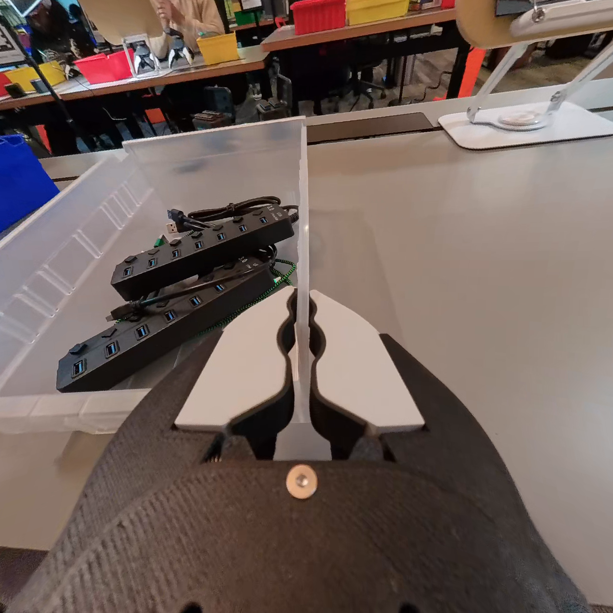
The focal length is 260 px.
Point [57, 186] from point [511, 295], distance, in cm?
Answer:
Roughly 82.7 cm.
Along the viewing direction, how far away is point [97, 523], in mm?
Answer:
I'd estimate 48 mm.
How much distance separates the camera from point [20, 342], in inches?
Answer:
Somewhere near 7.0 in.
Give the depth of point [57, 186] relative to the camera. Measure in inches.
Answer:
The camera is 21.9 in from point [57, 186].
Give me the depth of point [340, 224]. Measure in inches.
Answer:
The depth is 12.6 in.
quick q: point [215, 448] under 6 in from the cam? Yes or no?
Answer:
Yes
